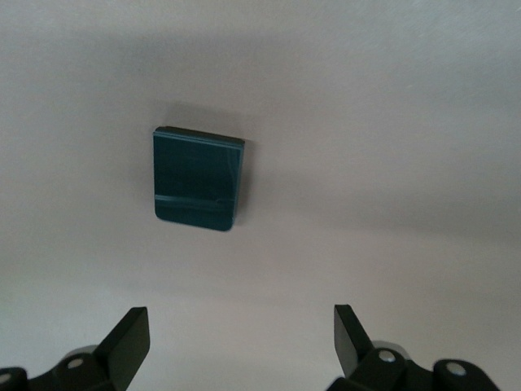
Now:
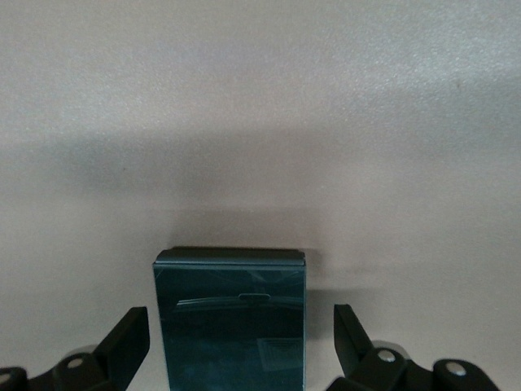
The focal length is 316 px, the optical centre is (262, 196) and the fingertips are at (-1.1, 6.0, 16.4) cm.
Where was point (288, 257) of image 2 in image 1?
[236, 141]
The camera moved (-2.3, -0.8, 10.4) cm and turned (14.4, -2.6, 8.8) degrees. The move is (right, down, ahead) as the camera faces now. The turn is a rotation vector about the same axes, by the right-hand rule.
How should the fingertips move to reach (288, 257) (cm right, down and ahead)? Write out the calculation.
Match in image 1: (236, 141)
Lens distortion: small
Without the rotation = (236, 141) rotated by (-14.4, 2.6, -8.8) degrees = (249, 224)
Shift in x = 249 - 288 = -39 px
Pixels from centre = 249 - 262 = -13 px
Depth = (focal length × move right - pixels from centre × move ahead) / shift = (316 × (-2.3) - (-13) × 10.4) / (-39) = (-726.8 - (-135.2)) / (-39) = -591.6 / (-39) = 15.2 cm
Right of the camera = (x - centre x) × depth / focal length = (288 - 262) × 15.2 / 316 = 1.3 cm
Down from the camera = (y - centre y) × depth / focal length = (257 - 196) × 15.2 / 316 = 2.9 cm
From the fingertips = (right, down, depth) - fingertips = (1.3, 2.9, 15.2) - (-1.1, 6.0, 16.4) = (2.4, -3.1, -1.2) cm
Would the fingertips close on that exact spot? no
